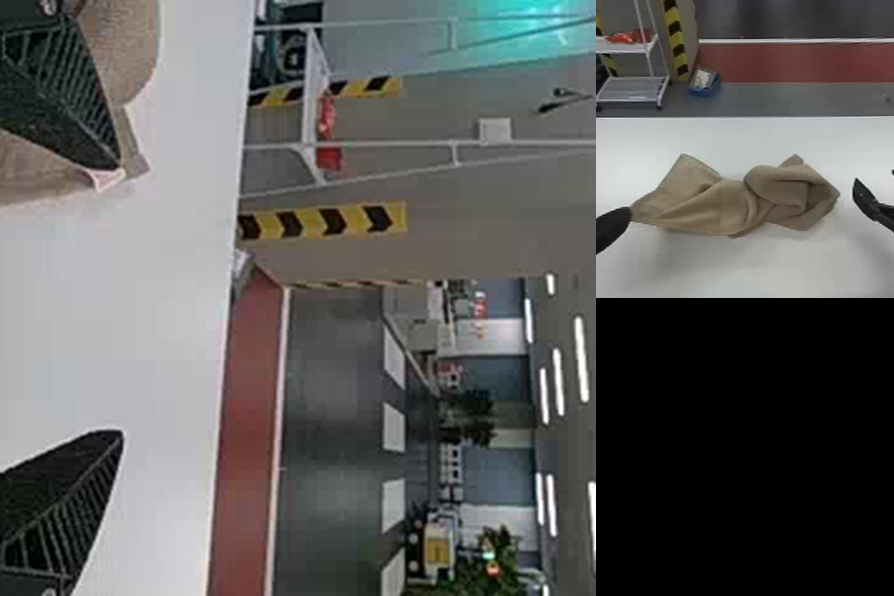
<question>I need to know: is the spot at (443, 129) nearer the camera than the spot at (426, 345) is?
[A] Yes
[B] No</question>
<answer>[A]</answer>
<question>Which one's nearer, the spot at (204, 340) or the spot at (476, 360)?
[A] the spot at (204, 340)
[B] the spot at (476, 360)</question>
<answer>[A]</answer>
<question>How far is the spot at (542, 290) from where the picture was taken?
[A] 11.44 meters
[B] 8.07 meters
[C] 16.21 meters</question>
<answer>[A]</answer>
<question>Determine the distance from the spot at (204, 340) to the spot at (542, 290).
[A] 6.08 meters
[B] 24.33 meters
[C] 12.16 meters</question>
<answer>[C]</answer>
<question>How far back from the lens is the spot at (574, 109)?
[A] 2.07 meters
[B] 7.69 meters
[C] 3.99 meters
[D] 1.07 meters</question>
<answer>[A]</answer>
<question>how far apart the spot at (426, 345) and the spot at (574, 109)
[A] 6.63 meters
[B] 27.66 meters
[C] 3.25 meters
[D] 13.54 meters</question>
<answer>[A]</answer>
